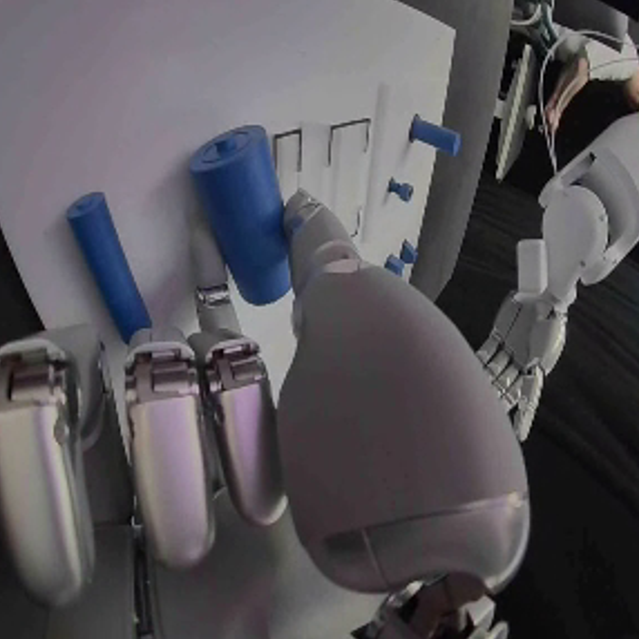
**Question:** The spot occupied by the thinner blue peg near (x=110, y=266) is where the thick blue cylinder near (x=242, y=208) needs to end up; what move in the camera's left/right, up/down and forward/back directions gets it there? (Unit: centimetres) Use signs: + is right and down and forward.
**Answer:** -4.6, 2.0, -2.0

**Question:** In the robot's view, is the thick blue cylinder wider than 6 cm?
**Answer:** No.

